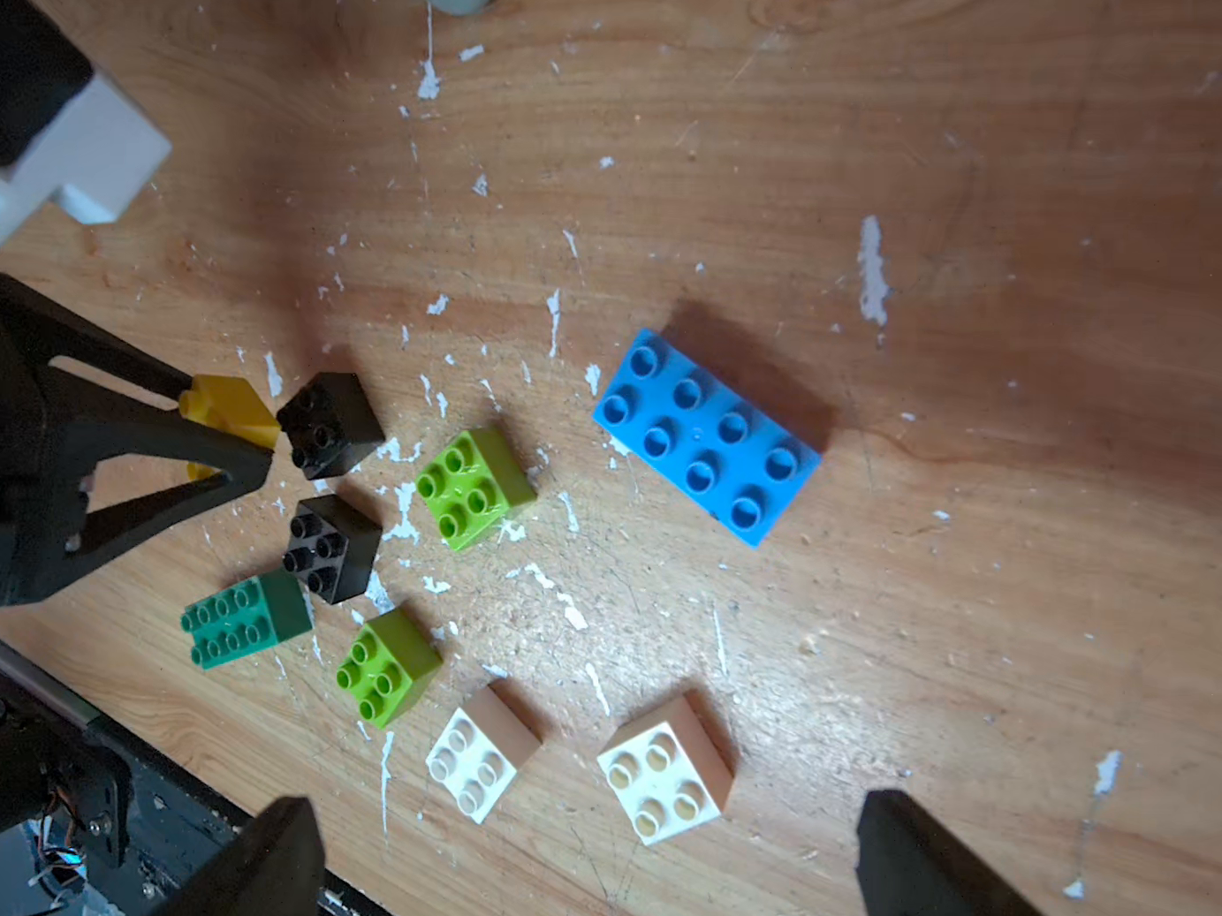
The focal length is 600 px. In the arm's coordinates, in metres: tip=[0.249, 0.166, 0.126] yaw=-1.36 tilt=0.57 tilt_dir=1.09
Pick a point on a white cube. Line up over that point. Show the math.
White cube: pixel (661, 762)
Where the gripper would land: (744, 616)
Gap right in the image ≈ -0.020 m
Gap up in the image ≈ -0.043 m
Image right, in the arm's axes = (cos(yaw), sin(yaw)) = (cos(-1.36), sin(-1.36)) = (0.209, -0.978)
Image up, in the arm's axes = (-sin(yaw), cos(yaw)) = (0.978, 0.209)
Move = gap right × image right + gap up × image up = -0.020 × (0.209, -0.978) + (-0.043) × (0.978, 0.209) = (-0.046, 0.011) m
Goal = tip + move = (0.249, 0.166) + (-0.046, 0.011) = (0.203, 0.177) m
Length of the move = √((-0.046)² + 0.011²) = 0.047 m
Lined up before the move (within 0.02 m)? 0.047 ≥ 0.02, so no
